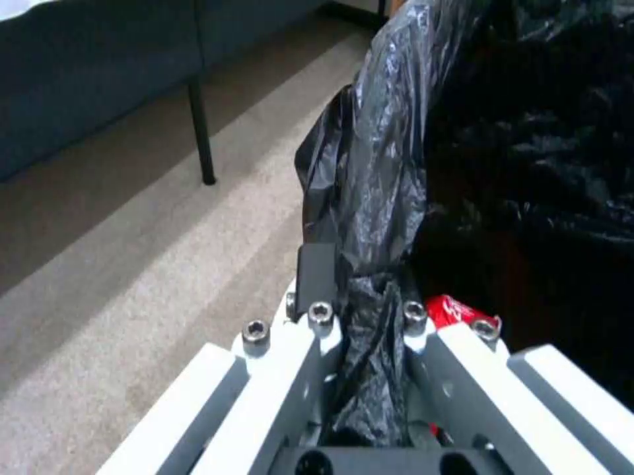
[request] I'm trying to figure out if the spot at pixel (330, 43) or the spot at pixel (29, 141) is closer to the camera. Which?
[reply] The spot at pixel (29, 141)
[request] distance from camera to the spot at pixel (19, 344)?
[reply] 44.8 cm
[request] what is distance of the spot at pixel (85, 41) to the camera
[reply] 38.5 cm
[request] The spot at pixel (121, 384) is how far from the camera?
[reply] 42.7 cm
